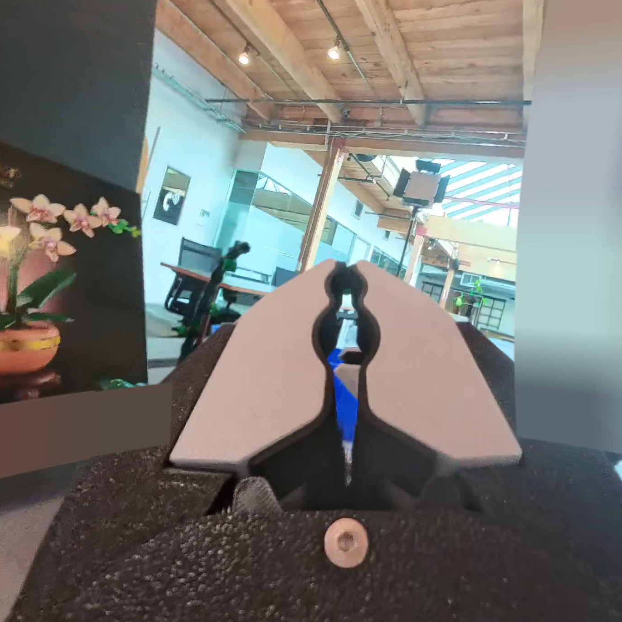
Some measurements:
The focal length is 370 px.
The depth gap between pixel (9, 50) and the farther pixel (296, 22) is 3.25m.
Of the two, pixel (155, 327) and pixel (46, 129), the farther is pixel (155, 327).
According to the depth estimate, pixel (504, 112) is 3.81m from the camera.
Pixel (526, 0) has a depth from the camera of 2.24m.
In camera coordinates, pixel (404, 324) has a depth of 0.09m.
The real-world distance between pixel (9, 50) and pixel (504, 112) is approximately 4.70m.
